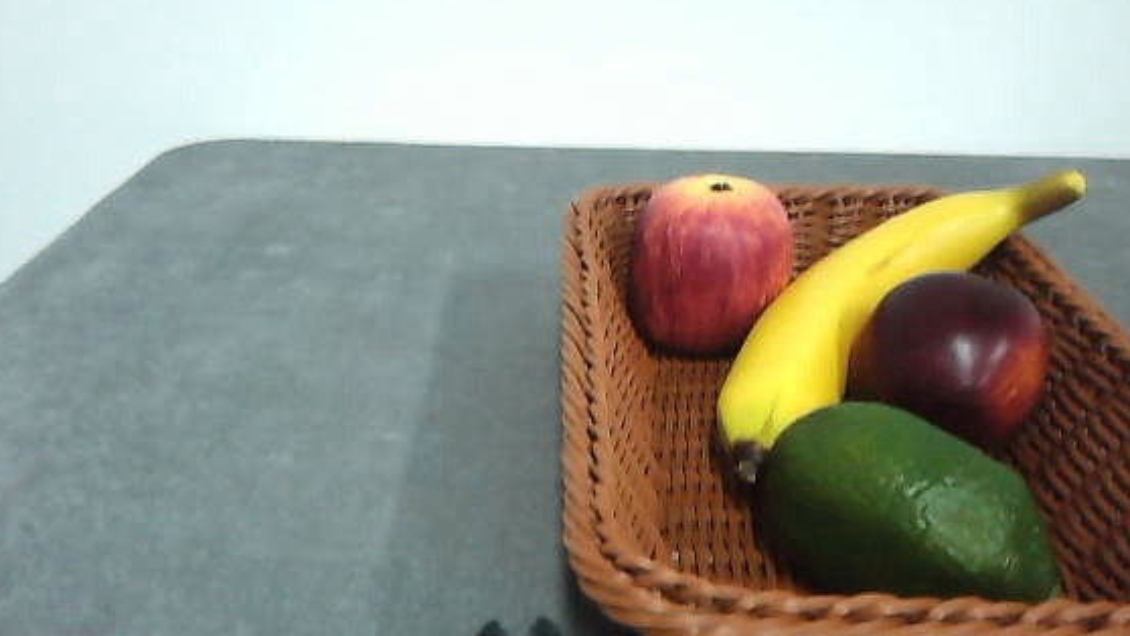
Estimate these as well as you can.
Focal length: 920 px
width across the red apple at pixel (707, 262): 6.8 centimetres
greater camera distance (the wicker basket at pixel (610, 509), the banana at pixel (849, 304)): the banana
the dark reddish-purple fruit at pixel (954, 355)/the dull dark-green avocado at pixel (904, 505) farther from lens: the dark reddish-purple fruit
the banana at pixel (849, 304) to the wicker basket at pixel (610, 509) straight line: 17.6 centimetres
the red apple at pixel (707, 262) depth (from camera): 37.5 centimetres
